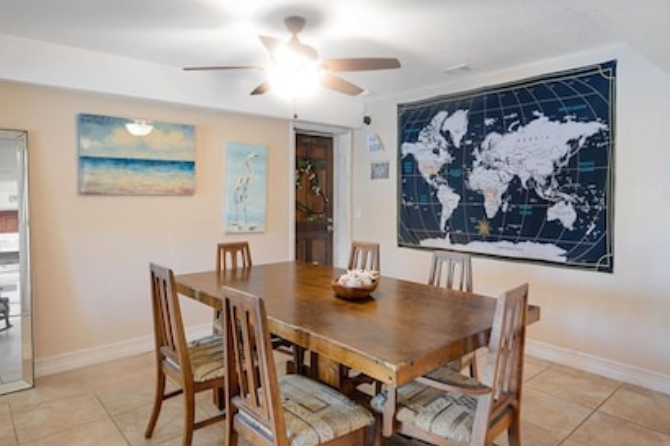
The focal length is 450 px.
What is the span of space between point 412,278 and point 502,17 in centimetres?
265

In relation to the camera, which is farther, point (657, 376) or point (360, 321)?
point (657, 376)

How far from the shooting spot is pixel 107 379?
3219mm

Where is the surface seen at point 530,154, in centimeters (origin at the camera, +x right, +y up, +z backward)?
(154, 55, -365)

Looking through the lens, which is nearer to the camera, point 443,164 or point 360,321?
point 360,321

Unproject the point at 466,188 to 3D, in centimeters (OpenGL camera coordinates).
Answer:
(117, 32, -409)

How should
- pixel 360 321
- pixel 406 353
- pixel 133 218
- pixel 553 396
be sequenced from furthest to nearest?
1. pixel 133 218
2. pixel 553 396
3. pixel 360 321
4. pixel 406 353

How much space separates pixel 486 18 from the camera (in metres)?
2.71

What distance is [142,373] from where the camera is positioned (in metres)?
3.34

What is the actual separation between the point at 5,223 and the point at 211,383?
6.48 ft

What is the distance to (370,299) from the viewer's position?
7.81 feet

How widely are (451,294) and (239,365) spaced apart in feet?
4.00

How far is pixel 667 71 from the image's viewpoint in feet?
9.60

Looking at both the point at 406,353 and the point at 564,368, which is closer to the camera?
the point at 406,353

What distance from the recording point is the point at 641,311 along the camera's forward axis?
10.7ft

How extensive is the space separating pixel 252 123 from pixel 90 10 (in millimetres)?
1933

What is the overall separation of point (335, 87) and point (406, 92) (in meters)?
1.88

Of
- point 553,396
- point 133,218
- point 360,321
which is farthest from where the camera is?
point 133,218

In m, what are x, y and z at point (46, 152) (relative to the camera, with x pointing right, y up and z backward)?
(-2.12, 0.52, -3.21)

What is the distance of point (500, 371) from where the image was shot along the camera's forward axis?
177 cm

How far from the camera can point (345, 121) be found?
489 centimetres

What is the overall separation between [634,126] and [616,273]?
1.04 metres

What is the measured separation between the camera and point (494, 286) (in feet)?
13.1
